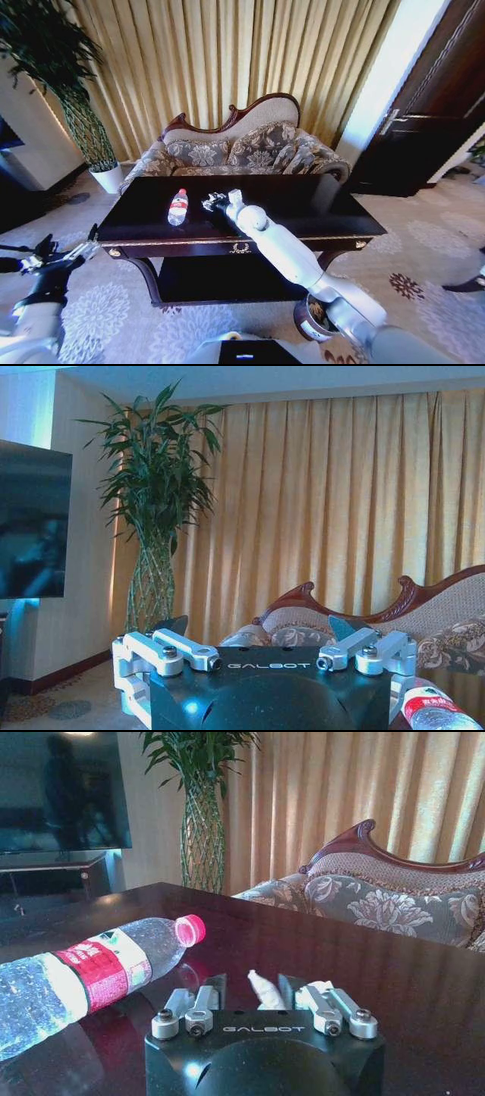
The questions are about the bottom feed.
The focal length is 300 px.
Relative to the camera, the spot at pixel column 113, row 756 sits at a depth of 198 centimeters.
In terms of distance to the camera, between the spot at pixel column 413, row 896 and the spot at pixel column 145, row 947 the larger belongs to the spot at pixel column 413, row 896.
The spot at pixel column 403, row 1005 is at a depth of 24 centimeters.
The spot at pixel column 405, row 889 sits 125 centimeters from the camera.
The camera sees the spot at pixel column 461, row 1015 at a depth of 23 centimeters.
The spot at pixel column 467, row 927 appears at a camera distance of 109 centimeters.
